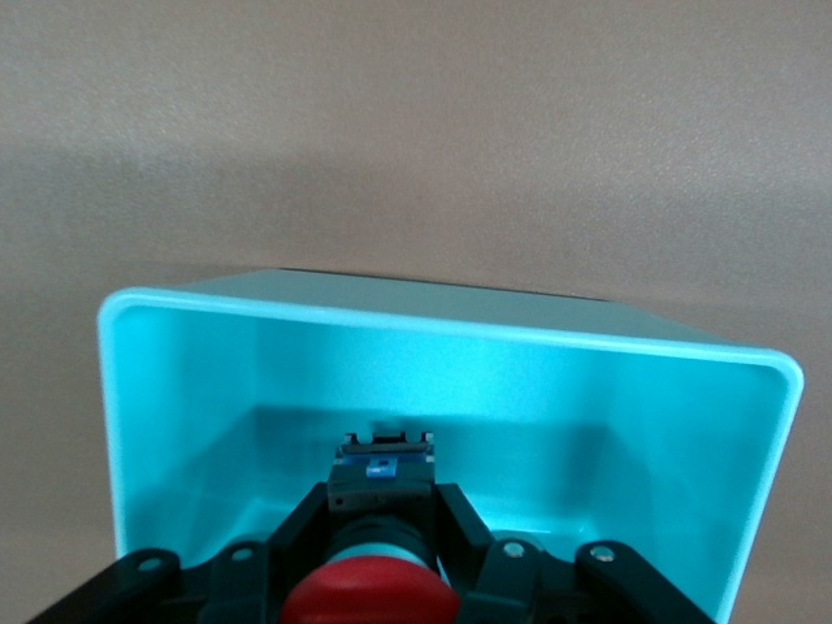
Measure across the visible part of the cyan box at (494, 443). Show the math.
Real span ~ 14.3 cm
Edges: (105, 402), (772, 473)
Span in pixels = sqrt((772 - 105)**2 + (473 - 402)**2) = 671 px
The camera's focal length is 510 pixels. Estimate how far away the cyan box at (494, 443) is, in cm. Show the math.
Distance from the camera = focal length * real span / span in pixels = 510 * 14.3 / 671 = 10.9 cm
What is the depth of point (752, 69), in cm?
15.0
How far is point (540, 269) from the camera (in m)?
0.17
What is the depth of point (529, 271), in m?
0.17
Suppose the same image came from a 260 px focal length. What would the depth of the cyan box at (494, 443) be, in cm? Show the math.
Distance from the camera = focal length * real span / span in pixels = 260 * 14.3 / 671 = 5.5 cm
